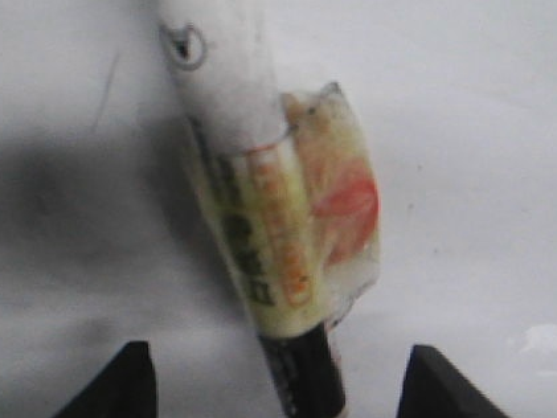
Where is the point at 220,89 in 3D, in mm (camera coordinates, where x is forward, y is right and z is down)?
(91, -8, -17)

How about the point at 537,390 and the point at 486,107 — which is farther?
the point at 537,390

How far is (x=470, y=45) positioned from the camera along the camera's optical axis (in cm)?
11.5

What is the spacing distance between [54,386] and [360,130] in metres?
0.102

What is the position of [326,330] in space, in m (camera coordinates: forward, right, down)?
(0.125, 0.009, 0.023)

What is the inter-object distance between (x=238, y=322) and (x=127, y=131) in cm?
5.3

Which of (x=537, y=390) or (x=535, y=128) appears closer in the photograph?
(x=535, y=128)

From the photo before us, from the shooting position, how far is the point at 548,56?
0.383 ft

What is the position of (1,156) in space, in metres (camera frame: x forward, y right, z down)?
(0.127, -0.054, -0.010)

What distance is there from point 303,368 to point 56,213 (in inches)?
2.33

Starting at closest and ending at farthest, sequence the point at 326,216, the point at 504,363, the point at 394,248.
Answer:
the point at 326,216, the point at 394,248, the point at 504,363

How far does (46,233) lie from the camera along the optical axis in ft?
0.450

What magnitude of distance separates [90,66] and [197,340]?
0.070 m

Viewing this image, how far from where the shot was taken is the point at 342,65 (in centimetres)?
11.6

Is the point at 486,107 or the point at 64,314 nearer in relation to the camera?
the point at 486,107

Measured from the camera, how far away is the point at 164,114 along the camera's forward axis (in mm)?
122

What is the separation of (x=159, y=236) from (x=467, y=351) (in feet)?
0.258

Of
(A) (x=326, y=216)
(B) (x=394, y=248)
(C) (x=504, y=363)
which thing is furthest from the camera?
(C) (x=504, y=363)

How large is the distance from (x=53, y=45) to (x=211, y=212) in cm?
4.1

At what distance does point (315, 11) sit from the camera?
11.1 centimetres

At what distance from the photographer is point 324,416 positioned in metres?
0.135

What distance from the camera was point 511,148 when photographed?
12.7 cm

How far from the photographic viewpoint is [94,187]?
0.131m
